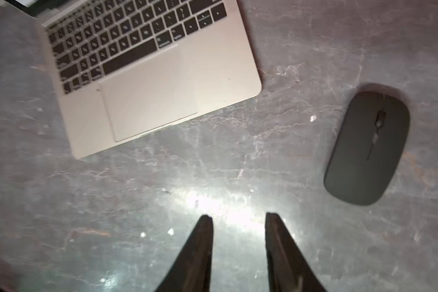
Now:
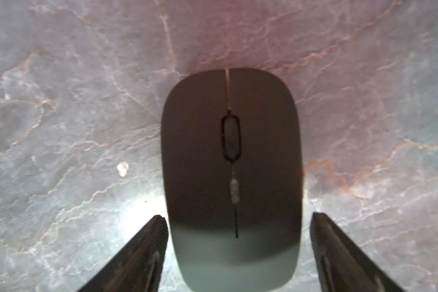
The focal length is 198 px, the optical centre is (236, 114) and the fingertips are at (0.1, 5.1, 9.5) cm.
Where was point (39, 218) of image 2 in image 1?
[266, 124]
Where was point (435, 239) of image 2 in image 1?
out of view
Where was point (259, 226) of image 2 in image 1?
[379, 158]
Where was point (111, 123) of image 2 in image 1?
[318, 98]
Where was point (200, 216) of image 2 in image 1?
[355, 143]
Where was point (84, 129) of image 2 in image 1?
[306, 96]
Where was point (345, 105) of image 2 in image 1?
[431, 131]
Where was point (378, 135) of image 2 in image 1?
out of view
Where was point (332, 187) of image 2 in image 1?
[411, 171]
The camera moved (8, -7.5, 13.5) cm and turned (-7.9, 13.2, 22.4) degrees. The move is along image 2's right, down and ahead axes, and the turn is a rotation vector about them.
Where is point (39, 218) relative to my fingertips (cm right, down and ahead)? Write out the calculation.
Same point in image 1: (266, 124)
Lens distortion: small
Corrected for the turn = (266, 124) rotated by (7.9, -13.2, -22.4) degrees = (217, 94)
Parallax in x = 217 - 39 = 178 px
Pixels from centre = 217 - 236 = -19 px
Depth = (focal length × move right - pixels from centre × move ahead) / parallax = (198 × 8 - (-19) × 13.5) / 178 = (1584 - (-256.5)) / 178 = 1840.5 / 178 = 10.3 cm
Right of the camera ≈ -10.3 cm
Down from the camera ≈ 5.1 cm
Offset = (right, down, depth) - fingertips = (-10.3, 5.1, 10.3) - (0.1, 5.1, 9.5) = (-10.4, 0.0, 0.8) cm
Would closing now pinch that exact spot? no
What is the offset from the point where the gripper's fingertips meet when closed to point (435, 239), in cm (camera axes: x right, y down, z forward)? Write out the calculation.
Same point in image 1: out of view, so can't triangulate
Depth by eye ≈ 11.7 cm
Right of the camera ≈ 11.8 cm
Down from the camera ≈ 6.9 cm
Offset = (right, down, depth) - fingertips = (11.8, 6.9, 11.7) - (0.1, 5.1, 9.5) = (11.7, 1.8, 2.2) cm
Would closing now pinch that exact spot? no
